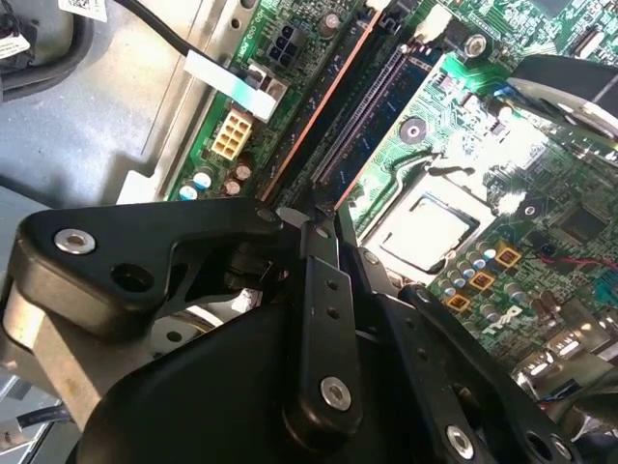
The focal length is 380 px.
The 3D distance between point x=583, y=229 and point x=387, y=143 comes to 11.5 centimeters.
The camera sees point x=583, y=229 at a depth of 19.4 centimeters.
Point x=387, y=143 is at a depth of 17.1 centimeters.
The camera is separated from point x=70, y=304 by 6.5 centimeters.
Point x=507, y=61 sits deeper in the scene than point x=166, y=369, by 9.2 centimeters.
